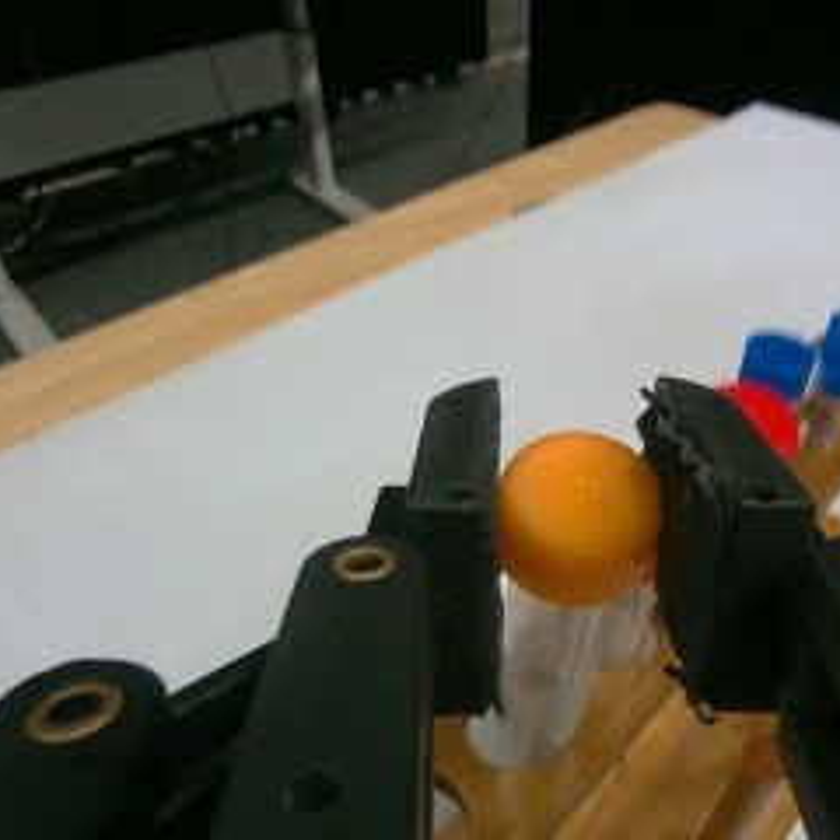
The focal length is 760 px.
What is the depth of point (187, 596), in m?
0.272
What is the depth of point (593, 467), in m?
0.090
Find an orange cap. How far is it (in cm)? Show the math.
Position in the image: (579, 488)
Edge pixels: (579, 432), (579, 607)
Size in the image = 607 − 432 = 175 px
True size ≈ 2.1 cm
Distance = focal length × true size / size in the image = 760 × 2.1 / 175 = 9.1 cm
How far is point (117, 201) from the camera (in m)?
1.920
